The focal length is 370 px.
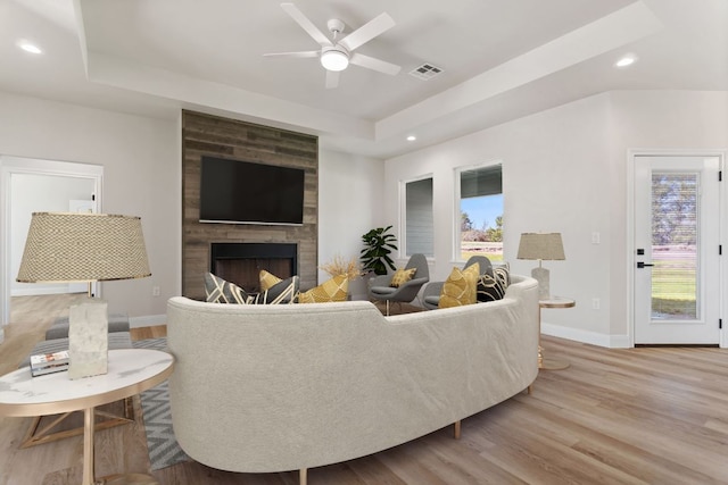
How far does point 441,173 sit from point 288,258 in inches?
108

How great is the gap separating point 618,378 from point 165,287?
5111mm

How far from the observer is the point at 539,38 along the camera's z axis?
10.9 ft

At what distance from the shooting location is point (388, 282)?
18.0 ft

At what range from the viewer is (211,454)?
154 centimetres

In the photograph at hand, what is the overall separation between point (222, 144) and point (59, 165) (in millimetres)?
1839

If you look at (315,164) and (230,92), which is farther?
(315,164)

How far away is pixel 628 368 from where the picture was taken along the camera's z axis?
3.21 meters

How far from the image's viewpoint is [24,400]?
1206 millimetres

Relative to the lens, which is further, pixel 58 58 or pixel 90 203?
pixel 90 203

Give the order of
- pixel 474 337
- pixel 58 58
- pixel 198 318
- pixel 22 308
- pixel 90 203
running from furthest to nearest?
pixel 90 203
pixel 22 308
pixel 58 58
pixel 474 337
pixel 198 318

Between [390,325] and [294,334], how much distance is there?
452mm

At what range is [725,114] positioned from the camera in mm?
3877

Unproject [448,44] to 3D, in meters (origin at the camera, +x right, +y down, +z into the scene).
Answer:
(0.79, -1.85, 3.46)

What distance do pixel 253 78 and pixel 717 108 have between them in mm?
4993

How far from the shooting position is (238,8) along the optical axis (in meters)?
2.95

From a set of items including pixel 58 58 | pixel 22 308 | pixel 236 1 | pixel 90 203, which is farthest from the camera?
pixel 90 203

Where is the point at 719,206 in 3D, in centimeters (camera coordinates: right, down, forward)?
(371, -38, 386)

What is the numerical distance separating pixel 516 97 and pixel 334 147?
120 inches

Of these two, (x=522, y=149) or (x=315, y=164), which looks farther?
(x=315, y=164)

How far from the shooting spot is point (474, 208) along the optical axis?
18.3ft

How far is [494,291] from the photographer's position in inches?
99.0

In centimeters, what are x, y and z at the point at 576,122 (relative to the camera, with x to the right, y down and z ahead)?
(237, -135, 414)
